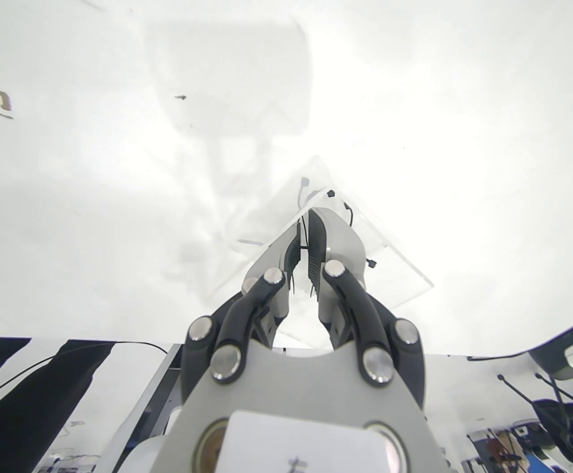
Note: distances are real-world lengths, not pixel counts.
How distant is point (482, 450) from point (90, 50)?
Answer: 466 centimetres
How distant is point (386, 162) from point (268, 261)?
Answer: 9 centimetres
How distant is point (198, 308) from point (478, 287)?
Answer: 26 centimetres
